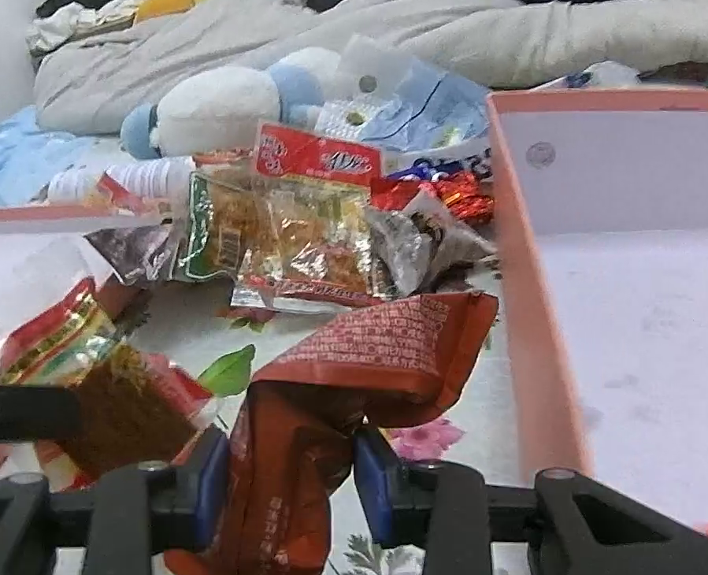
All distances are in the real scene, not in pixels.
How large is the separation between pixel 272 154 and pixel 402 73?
0.212 metres

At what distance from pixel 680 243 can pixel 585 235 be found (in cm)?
7.9

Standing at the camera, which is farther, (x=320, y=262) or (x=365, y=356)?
(x=320, y=262)

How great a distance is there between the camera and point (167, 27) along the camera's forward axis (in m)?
1.088

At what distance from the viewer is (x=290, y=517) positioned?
12.6 cm

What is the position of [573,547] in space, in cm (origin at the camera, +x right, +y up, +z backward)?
(3.0, -3.4, -6.8)

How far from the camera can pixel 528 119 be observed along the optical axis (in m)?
0.393

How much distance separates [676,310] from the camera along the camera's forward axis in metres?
0.352

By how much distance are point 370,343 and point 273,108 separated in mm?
480

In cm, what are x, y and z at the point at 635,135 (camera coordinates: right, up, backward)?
(21.0, 11.1, -38.7)

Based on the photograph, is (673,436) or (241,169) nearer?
(673,436)

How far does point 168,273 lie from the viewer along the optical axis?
0.376 m

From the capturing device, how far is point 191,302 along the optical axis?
0.440 meters

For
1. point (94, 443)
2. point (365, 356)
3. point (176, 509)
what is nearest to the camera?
point (176, 509)

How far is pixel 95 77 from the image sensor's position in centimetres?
93.3

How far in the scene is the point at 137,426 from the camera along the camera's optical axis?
184mm

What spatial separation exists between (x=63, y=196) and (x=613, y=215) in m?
0.525

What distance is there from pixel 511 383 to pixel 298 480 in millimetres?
227

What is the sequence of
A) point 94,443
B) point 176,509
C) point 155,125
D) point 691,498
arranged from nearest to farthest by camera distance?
point 176,509 < point 94,443 < point 691,498 < point 155,125

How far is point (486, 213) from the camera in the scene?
44.5cm

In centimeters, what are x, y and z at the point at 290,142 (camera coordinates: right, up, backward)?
(-4.9, 11.7, -46.1)

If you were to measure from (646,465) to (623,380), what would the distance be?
6.2 cm

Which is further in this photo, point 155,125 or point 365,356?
point 155,125
